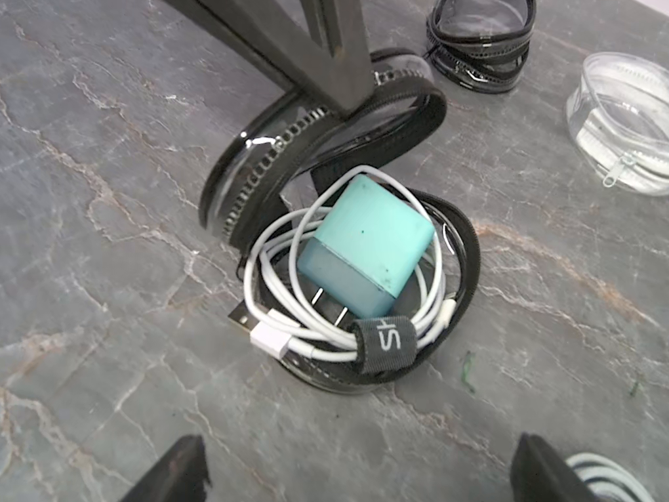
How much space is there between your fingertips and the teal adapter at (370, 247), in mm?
67 mm.

